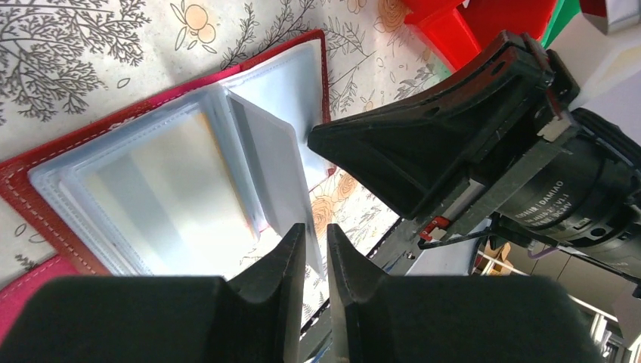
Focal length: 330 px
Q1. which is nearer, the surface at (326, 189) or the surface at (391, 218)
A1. the surface at (326, 189)

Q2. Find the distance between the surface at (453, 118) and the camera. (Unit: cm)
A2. 15.5 cm

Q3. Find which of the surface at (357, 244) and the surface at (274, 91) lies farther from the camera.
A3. the surface at (357, 244)

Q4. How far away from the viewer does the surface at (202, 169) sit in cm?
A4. 16.0 cm

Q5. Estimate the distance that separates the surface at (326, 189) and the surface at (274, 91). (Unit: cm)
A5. 10.0 cm

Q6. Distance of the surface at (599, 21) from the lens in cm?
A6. 13.6 cm

